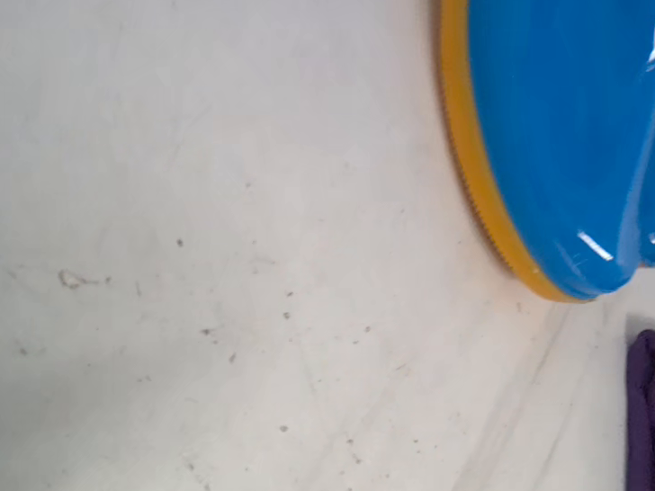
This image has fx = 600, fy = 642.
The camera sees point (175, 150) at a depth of 150 mm.
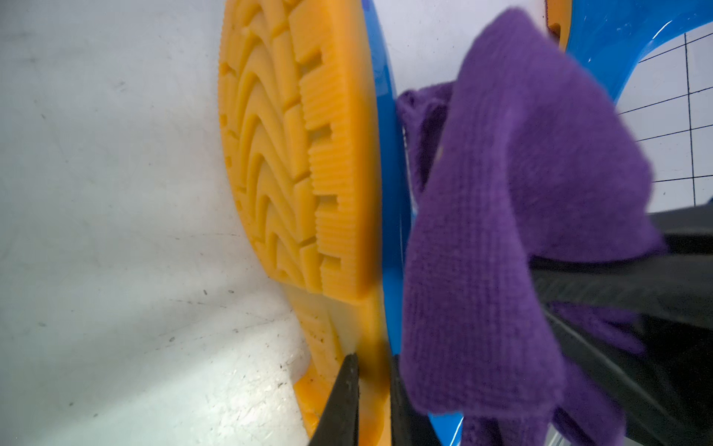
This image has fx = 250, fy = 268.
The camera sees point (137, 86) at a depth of 101 mm.
